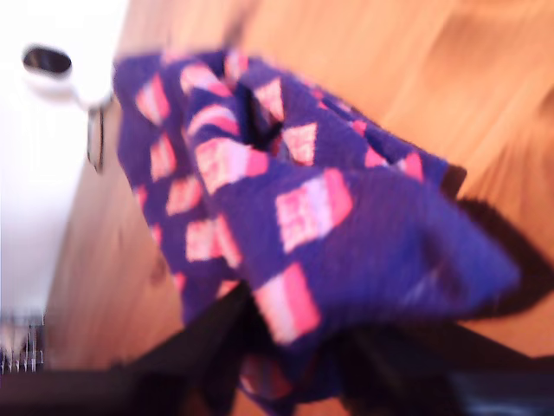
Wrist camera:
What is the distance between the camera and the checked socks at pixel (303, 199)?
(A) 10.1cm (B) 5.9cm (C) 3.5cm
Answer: A
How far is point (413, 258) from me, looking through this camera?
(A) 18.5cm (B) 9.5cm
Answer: B
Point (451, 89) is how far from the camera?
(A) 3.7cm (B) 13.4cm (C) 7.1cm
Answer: B
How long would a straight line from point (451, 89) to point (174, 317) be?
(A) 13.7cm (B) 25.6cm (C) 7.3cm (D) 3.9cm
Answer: B
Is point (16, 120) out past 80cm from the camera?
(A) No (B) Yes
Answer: A
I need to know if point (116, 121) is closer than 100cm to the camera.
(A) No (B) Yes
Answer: B
